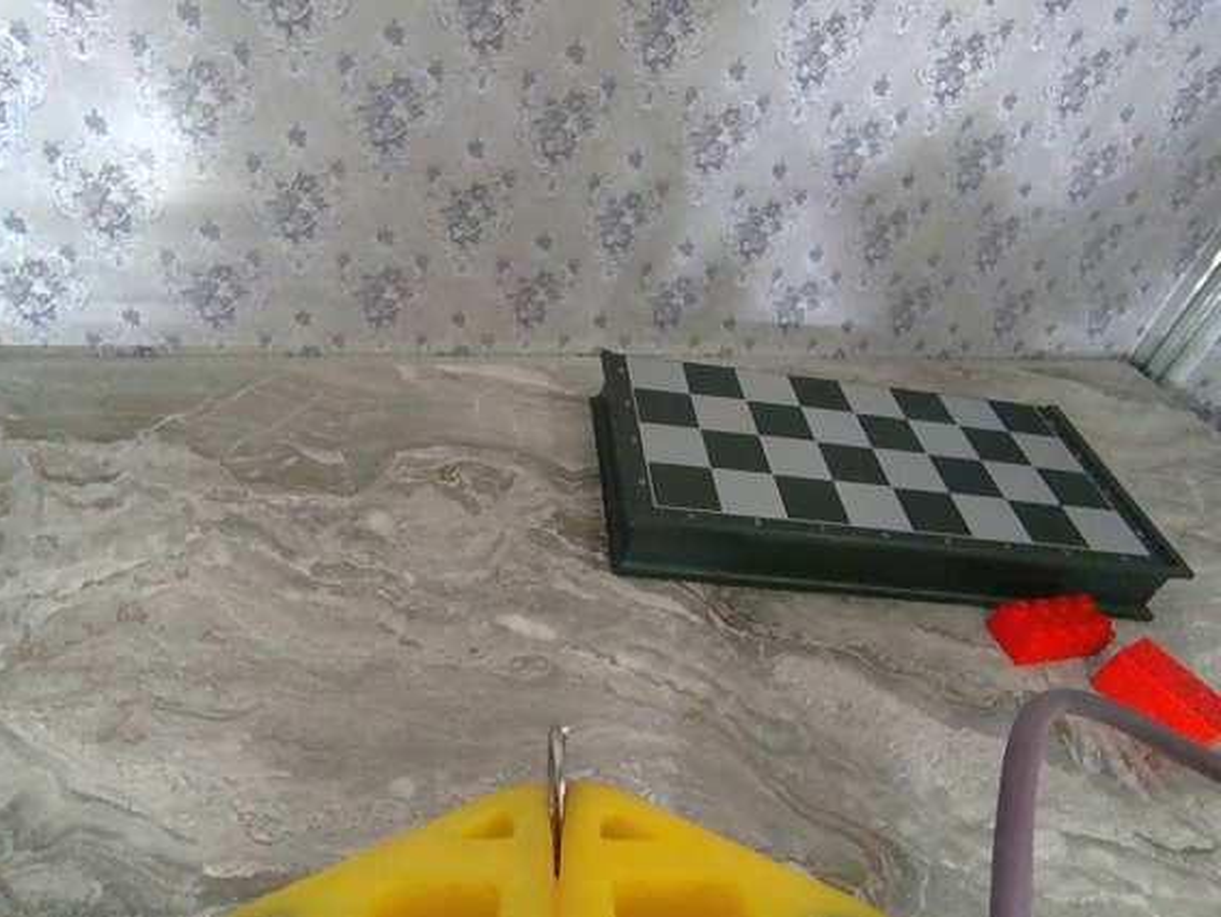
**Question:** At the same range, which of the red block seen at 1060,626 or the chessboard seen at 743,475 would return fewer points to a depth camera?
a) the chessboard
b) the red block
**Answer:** b

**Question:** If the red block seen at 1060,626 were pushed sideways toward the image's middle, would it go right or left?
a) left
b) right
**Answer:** a

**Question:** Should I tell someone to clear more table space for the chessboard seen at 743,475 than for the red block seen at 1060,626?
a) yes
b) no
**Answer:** a

